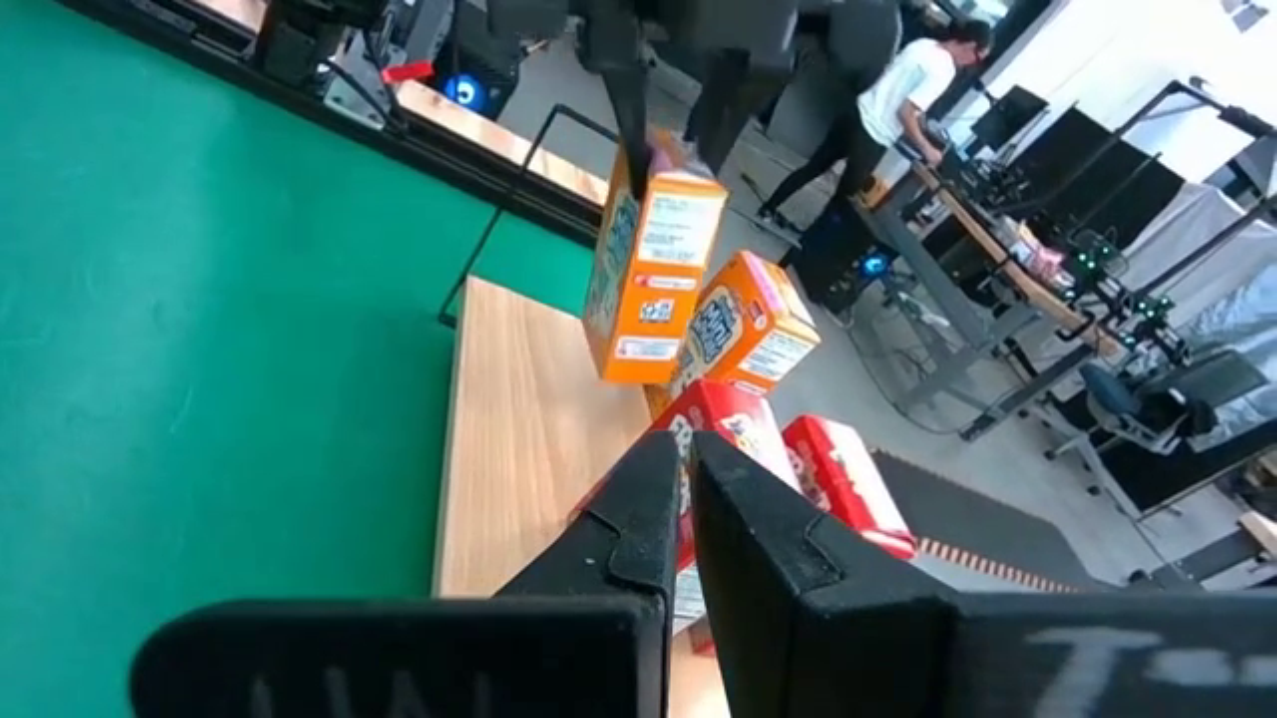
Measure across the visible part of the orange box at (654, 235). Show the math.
Actual span ≈ 13.5 cm
Edges: (613, 382), (681, 144)
Span in the image = sqrt((681 - 613)^2 + (382 - 144)^2) = 248 px
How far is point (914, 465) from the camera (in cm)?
282.9
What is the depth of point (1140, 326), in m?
3.06
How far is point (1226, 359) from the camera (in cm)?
323.9
